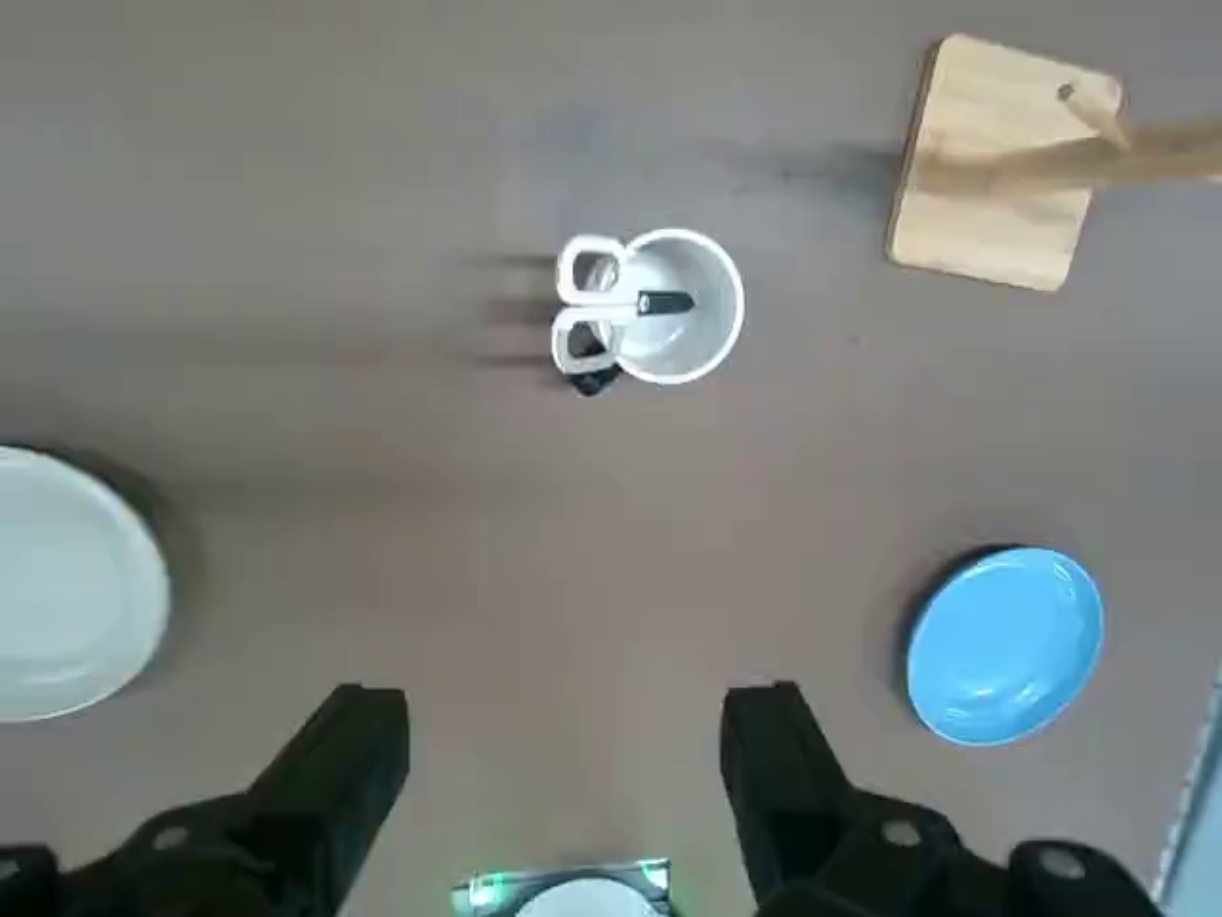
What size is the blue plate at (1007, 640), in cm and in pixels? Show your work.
Actual size ≈ 19.8 cm
Edge pixels: (926, 724), (1081, 569)
Size in the image = √((1081 − 926)² + (724 − 569)²) = 219 px
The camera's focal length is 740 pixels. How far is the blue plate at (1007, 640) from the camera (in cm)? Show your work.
Distance from the camera = focal length × actual size ÷ size in the image = 740 × 19.8 ÷ 219 = 66.9 cm
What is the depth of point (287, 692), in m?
0.575
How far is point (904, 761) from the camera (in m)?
0.708
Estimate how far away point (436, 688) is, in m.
0.598
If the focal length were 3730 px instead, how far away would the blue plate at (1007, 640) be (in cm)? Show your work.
Distance from the camera = focal length × actual size ÷ size in the image = 3730 × 19.8 ÷ 219 = 337.2 cm
